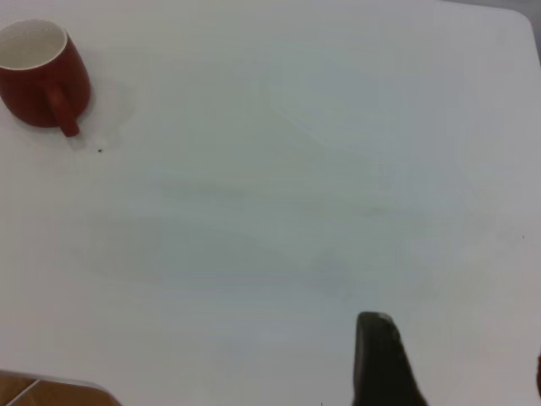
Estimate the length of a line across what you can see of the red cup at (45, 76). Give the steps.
Actual size ≈ 10.9 cm
Edges: (45, 21), (45, 127)
Size in pixels = 127 − 21 = 106 px
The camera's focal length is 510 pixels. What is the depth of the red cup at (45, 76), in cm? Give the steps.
Depth = focal length × actual size ÷ size in pixels = 510 × 10.9 ÷ 106 = 52.4 cm
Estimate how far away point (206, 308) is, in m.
0.471
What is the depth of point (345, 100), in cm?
60.1
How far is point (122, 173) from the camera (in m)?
0.543
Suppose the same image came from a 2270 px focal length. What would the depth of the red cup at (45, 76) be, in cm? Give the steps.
Depth = focal length × actual size ÷ size in pixels = 2270 × 10.9 ÷ 106 = 233.4 cm
